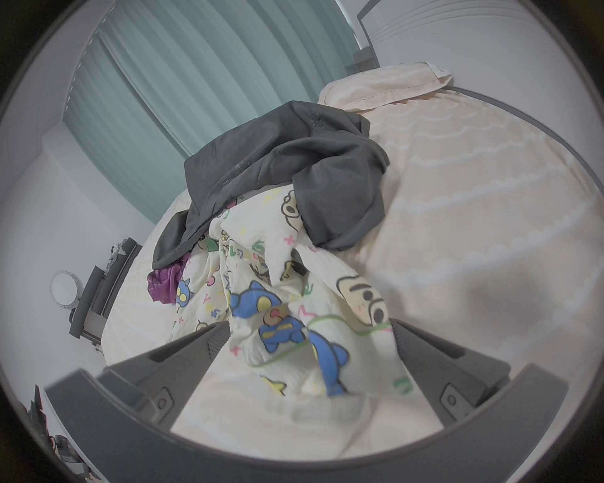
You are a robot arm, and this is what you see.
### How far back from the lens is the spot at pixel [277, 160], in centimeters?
roughly 15.4 centimeters

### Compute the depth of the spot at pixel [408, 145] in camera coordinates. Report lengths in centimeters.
roughly 21.6 centimeters

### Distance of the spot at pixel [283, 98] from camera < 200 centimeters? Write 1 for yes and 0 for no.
1

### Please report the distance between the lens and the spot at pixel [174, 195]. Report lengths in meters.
roughly 1.670 meters

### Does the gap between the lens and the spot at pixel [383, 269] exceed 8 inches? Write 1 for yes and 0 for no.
0

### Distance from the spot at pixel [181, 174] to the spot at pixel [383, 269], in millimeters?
roughly 2067 millimeters

